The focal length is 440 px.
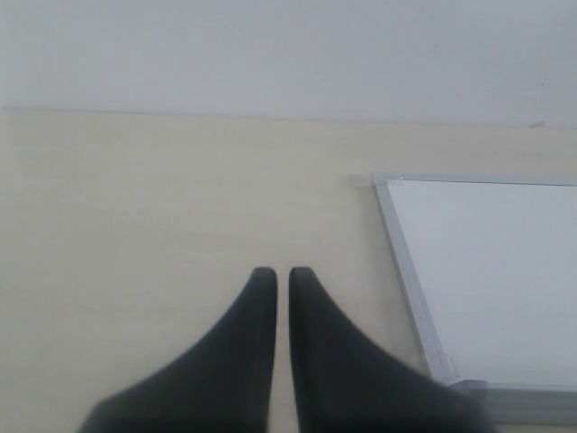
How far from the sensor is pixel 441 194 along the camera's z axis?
0.491 m

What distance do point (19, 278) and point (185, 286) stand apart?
139 mm

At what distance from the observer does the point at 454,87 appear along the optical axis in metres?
0.643

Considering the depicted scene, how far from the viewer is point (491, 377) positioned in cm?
30.8

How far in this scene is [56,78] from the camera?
0.650 m

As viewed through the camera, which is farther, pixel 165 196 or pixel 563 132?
pixel 563 132

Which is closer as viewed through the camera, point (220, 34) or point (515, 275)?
point (515, 275)

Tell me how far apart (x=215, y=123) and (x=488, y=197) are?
0.381 metres

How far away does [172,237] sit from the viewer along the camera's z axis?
430mm

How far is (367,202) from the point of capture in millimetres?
486

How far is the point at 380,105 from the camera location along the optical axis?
2.168 feet

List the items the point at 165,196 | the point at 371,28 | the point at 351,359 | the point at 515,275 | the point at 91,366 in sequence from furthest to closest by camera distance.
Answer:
the point at 371,28
the point at 165,196
the point at 515,275
the point at 91,366
the point at 351,359

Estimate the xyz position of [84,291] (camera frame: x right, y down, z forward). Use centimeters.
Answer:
(-16.8, 6.1, 37.3)

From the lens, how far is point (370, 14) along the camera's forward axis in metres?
0.584

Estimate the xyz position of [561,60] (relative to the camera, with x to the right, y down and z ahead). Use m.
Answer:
(0.377, -0.216, 0.615)

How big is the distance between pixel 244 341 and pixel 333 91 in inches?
24.07

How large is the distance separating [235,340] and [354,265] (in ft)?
1.093

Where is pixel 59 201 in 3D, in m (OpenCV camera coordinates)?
(-0.242, -0.016, 0.473)

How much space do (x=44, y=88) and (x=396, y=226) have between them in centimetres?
55.5

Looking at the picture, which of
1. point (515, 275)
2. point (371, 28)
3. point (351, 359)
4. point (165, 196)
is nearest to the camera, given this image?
point (351, 359)

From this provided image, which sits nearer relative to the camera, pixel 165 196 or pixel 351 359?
pixel 351 359

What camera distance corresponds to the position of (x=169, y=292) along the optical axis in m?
0.375

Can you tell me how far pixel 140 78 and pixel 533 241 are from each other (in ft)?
1.789
